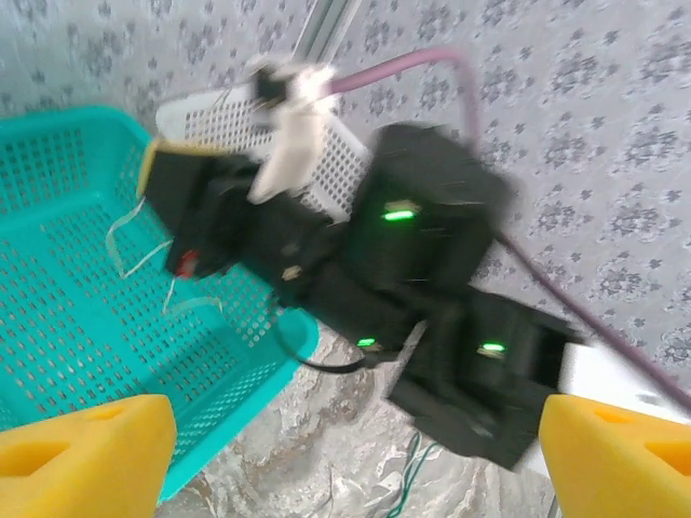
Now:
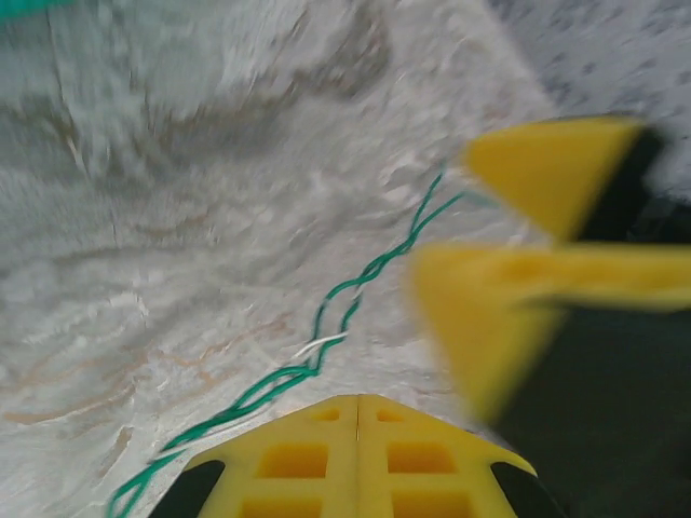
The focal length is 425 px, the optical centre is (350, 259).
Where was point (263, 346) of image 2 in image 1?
out of view
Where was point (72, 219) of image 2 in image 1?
out of view
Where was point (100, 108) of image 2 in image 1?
[221, 470]
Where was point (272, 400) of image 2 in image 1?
out of view
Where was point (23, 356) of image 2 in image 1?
out of view
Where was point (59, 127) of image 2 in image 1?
[202, 489]
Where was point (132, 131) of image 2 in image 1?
[237, 480]
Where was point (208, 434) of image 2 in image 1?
out of view
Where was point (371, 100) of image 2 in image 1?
[366, 416]
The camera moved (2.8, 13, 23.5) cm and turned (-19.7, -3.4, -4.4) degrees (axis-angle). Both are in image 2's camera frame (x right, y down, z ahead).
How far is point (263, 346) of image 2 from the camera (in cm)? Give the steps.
In image 1: out of view, so can't triangulate
Depth by eye ≈ 24.7 cm
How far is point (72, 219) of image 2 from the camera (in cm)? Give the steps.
In image 1: out of view, so can't triangulate
Depth by eye ≈ 21.7 cm
